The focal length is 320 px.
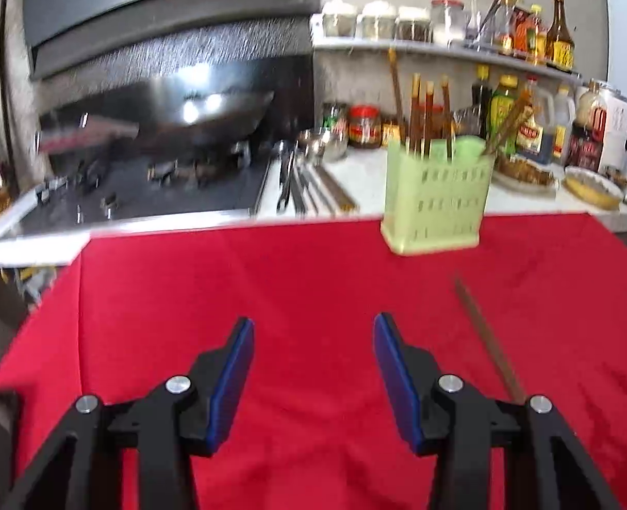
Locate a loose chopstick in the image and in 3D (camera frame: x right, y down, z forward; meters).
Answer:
(489, 338), at (0.179, 0.086, 0.279)

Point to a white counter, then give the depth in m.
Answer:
(535, 203), 0.532 m

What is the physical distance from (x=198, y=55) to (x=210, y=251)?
0.605 m

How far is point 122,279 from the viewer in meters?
0.382

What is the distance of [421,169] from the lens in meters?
0.348

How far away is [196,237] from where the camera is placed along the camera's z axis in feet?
1.512

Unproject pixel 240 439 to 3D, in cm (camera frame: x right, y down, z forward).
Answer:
(-5.8, 14.6, 21.7)

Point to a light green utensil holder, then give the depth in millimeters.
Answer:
(437, 196), 370 millimeters

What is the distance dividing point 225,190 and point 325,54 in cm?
45.8

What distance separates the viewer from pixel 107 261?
41.7 cm

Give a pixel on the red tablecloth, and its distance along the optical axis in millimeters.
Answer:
(303, 291), 360 millimeters

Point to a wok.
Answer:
[205, 111]

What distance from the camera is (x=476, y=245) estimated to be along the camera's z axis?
418mm

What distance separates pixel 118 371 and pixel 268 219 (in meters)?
0.323

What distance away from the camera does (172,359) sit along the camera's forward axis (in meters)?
0.280

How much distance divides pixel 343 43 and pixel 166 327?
644 mm

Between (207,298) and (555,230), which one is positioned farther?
(555,230)

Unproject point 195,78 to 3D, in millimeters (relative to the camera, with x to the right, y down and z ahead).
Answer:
(-320, -477, 723)

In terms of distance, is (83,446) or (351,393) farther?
(351,393)

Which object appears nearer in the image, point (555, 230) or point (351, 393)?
point (351, 393)

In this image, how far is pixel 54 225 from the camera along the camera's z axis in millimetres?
531

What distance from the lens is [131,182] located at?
2.221 feet
